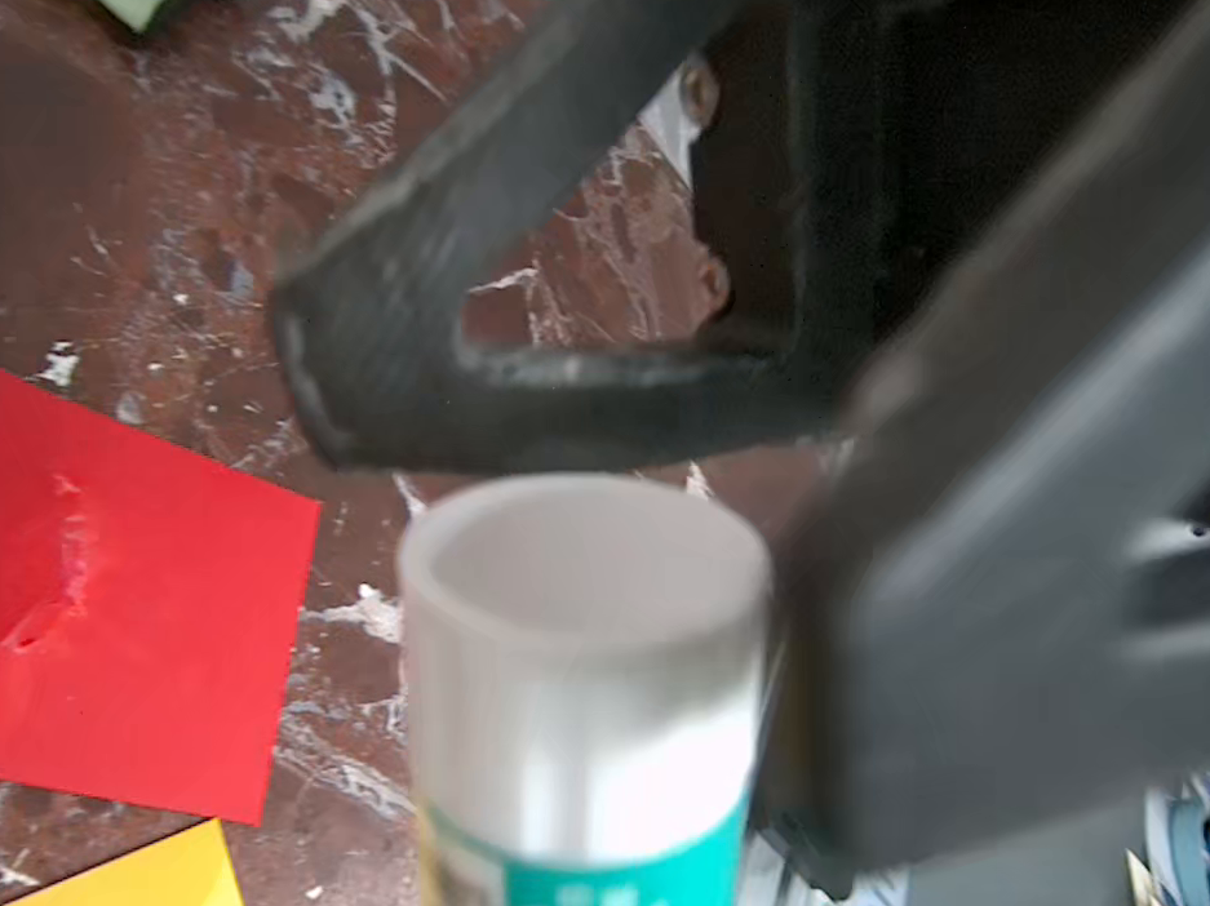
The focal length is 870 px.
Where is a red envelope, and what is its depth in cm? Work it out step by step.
Pixel: (94, 605)
Edges: (42, 788), (114, 421)
Apparent size = √((114 − 42)² + (788 − 421)²) = 374 px
Physical size ≈ 10.8 cm
Depth = focal length × physical size / apparent size = 870 × 10.8 / 374 = 25.1 cm
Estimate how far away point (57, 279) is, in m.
0.289
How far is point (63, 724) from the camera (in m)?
0.245
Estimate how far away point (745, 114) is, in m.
0.095
